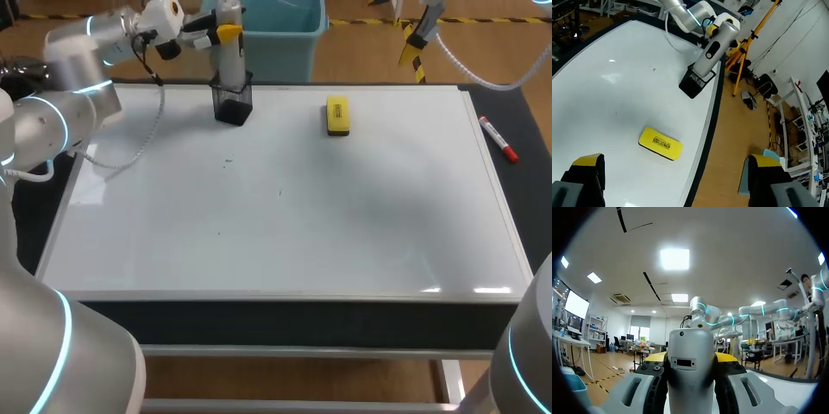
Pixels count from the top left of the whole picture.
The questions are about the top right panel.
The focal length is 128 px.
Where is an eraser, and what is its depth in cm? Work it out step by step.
Position in the image: (660, 143)
Opposite edges: (641, 134), (681, 154)
Apparent size = √((681 - 641)² + (154 - 134)²) = 45 px
True size ≈ 11.2 cm
Depth = focal length · true size / apparent size = 128 · 11.2 / 45 = 31.9 cm
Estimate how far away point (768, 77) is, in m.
1.296
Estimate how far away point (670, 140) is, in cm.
31.9
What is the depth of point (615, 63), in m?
0.425
